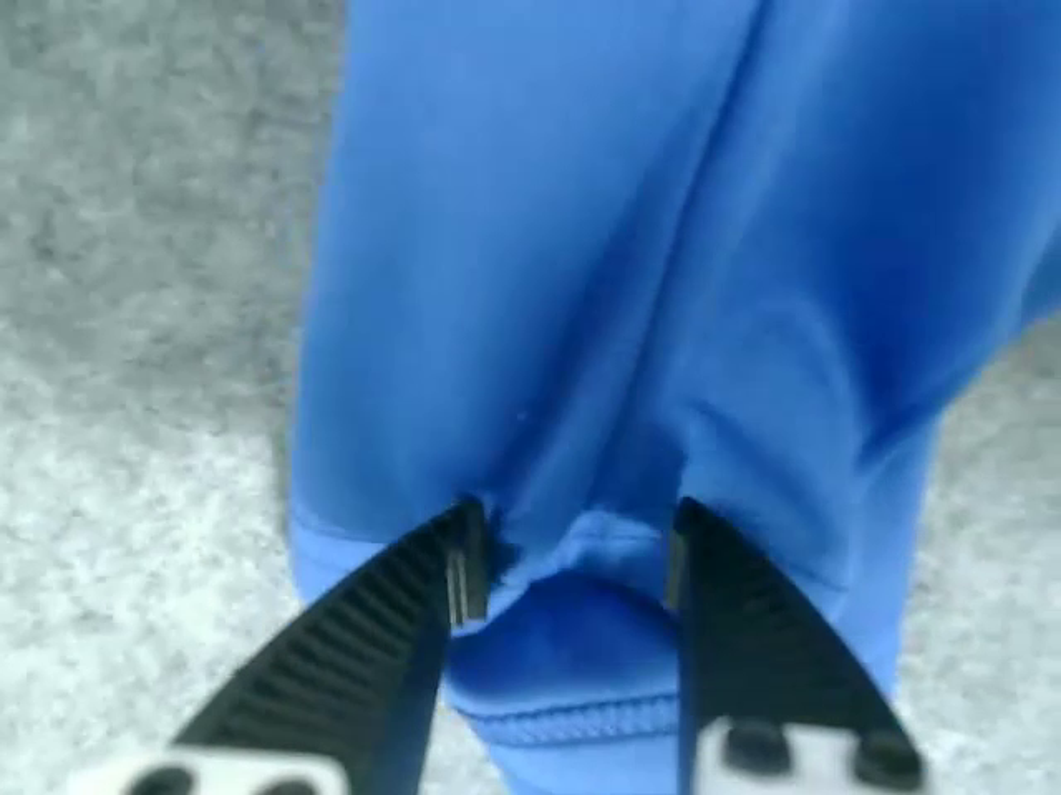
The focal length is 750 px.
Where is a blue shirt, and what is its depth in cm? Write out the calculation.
Position in the image: (614, 298)
Endpoints: (295, 397), (952, 397)
Apparent span = 952 − 295 = 657 px
Physical span ≈ 11.7 cm
Distance from the camera = focal length × physical span / apparent span = 750 × 11.7 / 657 = 13.4 cm
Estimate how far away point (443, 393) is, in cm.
13.5
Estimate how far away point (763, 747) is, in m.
0.076
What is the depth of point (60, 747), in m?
0.167
